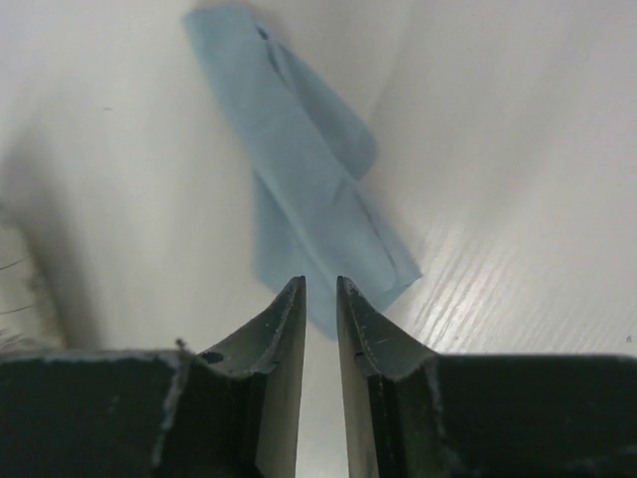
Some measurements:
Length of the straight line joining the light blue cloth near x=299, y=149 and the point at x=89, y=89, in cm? 10.6 cm
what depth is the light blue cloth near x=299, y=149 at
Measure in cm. 17.5 cm
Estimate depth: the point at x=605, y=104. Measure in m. 0.158 m
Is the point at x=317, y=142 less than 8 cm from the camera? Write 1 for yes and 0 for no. 0
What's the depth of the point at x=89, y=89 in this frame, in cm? 18.7 cm
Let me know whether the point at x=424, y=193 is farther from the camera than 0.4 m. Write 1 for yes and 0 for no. 0
